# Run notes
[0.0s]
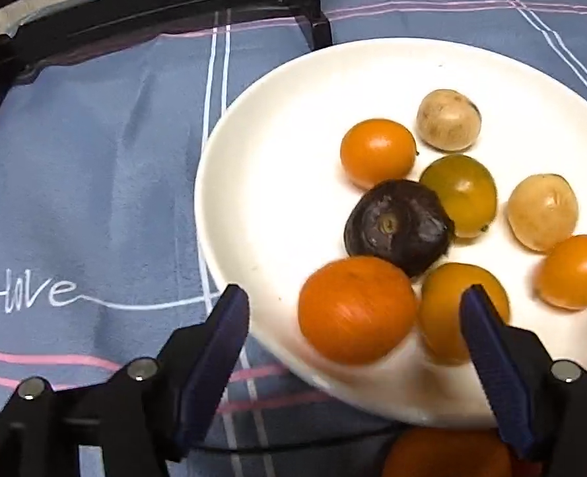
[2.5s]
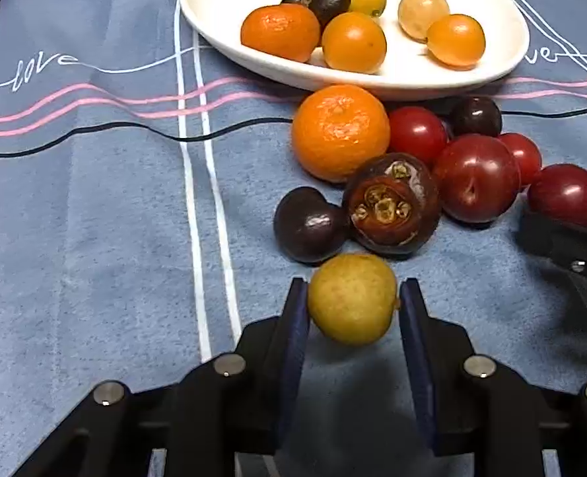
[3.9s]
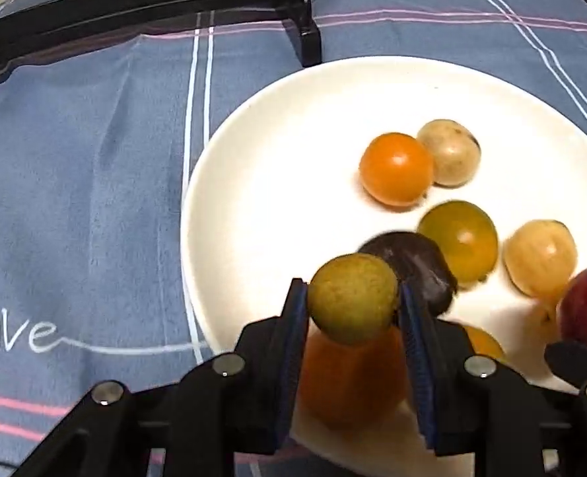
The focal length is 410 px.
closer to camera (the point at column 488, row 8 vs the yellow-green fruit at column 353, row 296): the yellow-green fruit at column 353, row 296
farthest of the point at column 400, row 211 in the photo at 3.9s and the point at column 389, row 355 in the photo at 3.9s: the point at column 400, row 211 in the photo at 3.9s
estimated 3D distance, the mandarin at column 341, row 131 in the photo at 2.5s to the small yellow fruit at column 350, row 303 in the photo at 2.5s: 8.8 cm
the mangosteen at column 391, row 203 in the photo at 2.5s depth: 15.6 cm
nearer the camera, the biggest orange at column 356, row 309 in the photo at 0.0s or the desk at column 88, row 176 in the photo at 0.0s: the biggest orange
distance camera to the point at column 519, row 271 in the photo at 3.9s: 17.3 cm
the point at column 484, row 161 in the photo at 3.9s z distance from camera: 23.1 cm
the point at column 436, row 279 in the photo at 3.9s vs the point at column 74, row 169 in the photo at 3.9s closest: the point at column 436, row 279 in the photo at 3.9s
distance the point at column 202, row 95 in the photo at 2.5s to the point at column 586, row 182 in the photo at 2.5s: 20.5 cm
